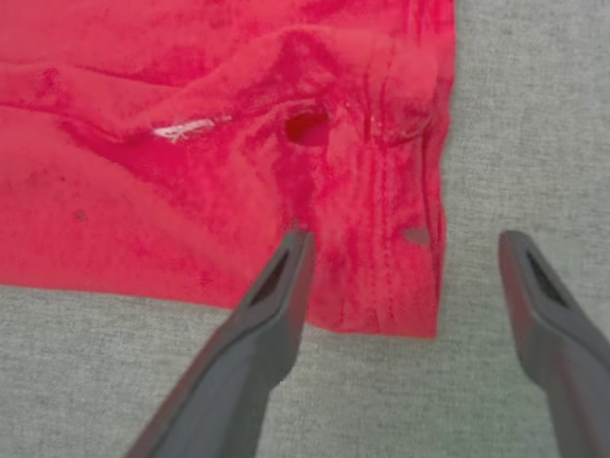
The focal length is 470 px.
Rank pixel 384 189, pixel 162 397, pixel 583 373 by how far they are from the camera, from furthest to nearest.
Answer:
pixel 162 397, pixel 384 189, pixel 583 373

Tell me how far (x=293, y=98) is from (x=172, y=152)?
43 mm

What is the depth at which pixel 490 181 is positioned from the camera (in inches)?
5.70

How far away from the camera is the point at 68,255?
0.166 meters

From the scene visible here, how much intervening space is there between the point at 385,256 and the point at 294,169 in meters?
0.038

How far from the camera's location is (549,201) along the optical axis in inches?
5.54

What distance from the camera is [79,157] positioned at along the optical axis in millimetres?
161

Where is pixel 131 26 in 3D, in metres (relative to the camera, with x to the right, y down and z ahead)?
(-0.059, -0.071, 0.173)

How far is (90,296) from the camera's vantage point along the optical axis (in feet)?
0.540

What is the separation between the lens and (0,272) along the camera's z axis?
0.558ft

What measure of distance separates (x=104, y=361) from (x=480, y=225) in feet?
0.419

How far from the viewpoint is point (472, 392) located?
13.9 cm

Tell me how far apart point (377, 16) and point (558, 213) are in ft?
0.299

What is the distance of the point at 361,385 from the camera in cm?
14.6

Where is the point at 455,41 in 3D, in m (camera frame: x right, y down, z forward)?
(0.051, -0.064, 0.151)

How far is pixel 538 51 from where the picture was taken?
0.487ft

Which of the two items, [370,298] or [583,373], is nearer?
[583,373]

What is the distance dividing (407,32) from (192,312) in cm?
11.7

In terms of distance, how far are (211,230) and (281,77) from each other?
5.1cm

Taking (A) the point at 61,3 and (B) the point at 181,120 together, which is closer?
(B) the point at 181,120

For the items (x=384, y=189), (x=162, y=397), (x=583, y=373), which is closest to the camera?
(x=583, y=373)

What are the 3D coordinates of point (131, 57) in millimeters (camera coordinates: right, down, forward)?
(-58, -59, 171)

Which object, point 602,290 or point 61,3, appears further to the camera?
point 61,3
